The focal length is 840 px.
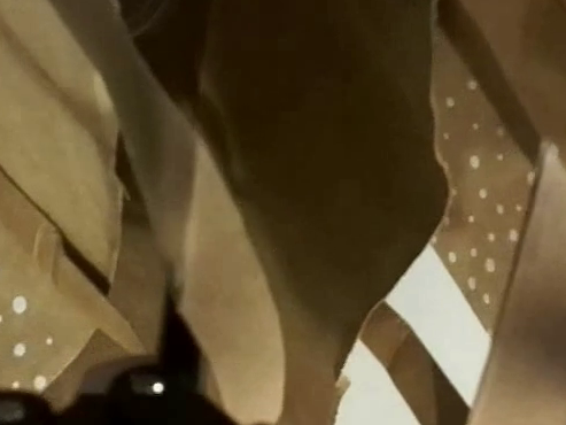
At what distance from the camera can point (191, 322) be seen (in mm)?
143

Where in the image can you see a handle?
[541,337]

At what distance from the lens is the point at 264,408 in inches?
7.03

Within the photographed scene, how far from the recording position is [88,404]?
0.12m

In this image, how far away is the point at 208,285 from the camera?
159 mm
